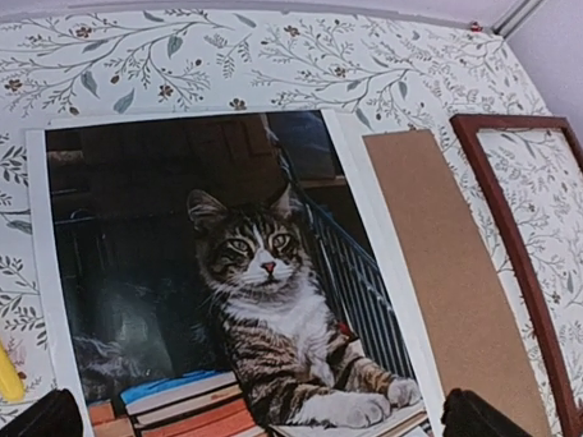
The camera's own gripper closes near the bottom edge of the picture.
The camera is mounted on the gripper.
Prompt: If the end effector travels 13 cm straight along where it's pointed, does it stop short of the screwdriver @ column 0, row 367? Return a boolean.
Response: false

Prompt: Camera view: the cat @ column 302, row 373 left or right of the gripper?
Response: right

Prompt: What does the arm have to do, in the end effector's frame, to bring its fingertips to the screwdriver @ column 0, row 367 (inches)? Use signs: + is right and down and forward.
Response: -6.7, 4.5, 4.1

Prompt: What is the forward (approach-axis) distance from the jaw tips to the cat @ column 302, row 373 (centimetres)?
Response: 16.9

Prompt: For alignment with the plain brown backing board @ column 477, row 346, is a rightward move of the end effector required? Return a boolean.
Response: true

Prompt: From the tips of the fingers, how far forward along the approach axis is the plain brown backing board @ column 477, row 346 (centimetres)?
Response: 22.3

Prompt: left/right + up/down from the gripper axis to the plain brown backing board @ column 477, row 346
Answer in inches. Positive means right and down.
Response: 8.6, 8.3

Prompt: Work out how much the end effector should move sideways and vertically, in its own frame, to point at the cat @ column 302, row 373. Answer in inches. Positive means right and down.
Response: 1.3, 6.7

